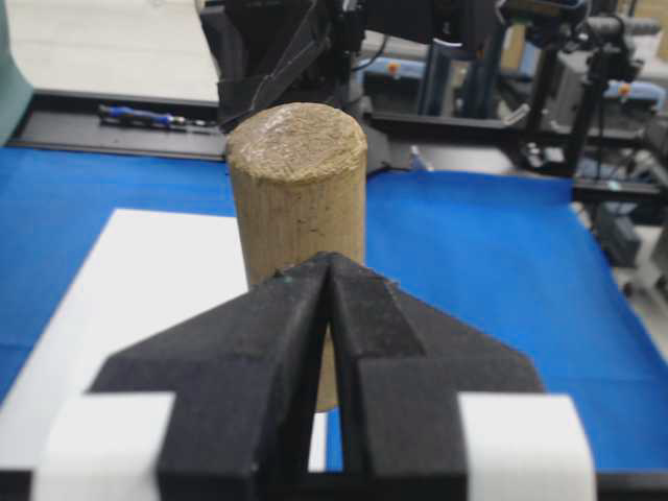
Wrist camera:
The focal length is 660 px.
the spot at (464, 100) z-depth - 189.9 centimetres
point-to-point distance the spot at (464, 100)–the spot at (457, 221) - 127.2 centimetres
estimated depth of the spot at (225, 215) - 68.5 centimetres
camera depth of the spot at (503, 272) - 63.9 centimetres
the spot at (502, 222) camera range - 72.7 centimetres
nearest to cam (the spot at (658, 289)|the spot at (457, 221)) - The spot at (457, 221)
